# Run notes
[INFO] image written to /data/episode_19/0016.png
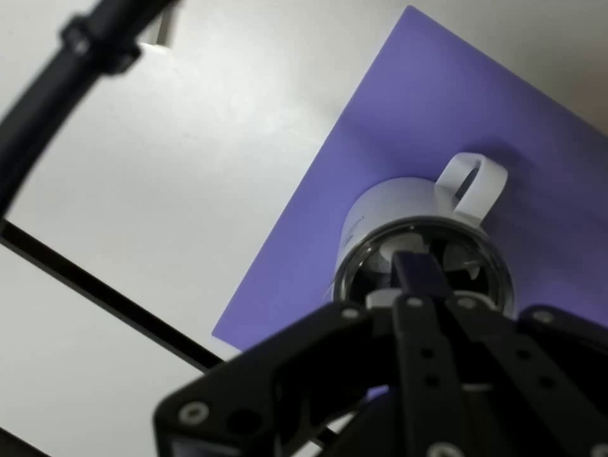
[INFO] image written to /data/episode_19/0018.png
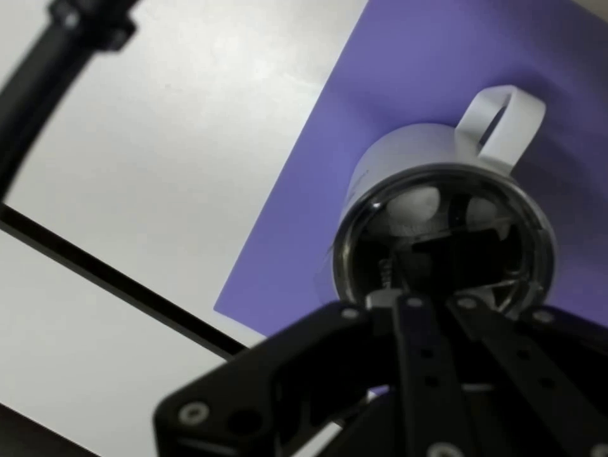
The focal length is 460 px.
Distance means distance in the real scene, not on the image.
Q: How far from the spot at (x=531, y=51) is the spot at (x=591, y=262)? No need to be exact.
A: ~0.13 metres.
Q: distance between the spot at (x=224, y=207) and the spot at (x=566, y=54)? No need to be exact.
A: ~0.21 metres.
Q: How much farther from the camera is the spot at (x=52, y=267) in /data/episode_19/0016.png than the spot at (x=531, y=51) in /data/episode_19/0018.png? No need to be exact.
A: 0.13 metres.
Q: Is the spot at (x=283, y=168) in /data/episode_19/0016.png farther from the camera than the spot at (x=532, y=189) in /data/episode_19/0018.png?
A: Yes.
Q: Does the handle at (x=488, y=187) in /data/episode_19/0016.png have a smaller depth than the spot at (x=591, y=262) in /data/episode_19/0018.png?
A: Yes.
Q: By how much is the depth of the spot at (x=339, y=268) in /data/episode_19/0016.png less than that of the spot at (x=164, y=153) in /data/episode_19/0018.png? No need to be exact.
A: 0.08 metres.
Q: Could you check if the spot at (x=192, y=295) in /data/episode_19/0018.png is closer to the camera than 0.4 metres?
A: Yes.
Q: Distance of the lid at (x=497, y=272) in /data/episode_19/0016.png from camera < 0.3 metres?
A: Yes.
